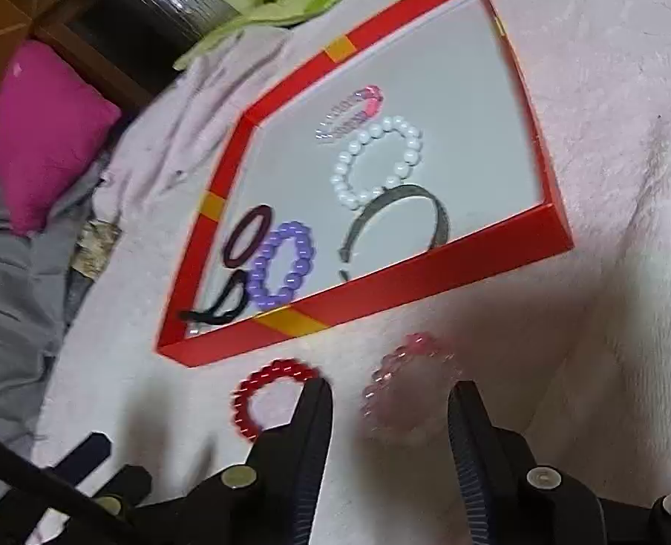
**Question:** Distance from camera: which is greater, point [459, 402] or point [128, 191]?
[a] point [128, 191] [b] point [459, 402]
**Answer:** a

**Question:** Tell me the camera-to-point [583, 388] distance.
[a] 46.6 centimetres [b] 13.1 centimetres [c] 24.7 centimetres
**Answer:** b

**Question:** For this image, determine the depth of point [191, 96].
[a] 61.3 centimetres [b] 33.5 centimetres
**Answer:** a

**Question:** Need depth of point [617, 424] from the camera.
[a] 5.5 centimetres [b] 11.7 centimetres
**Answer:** b

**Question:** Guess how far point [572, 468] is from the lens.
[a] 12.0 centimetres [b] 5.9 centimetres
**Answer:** a

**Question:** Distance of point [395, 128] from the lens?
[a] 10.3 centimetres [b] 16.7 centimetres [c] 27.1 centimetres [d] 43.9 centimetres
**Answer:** c

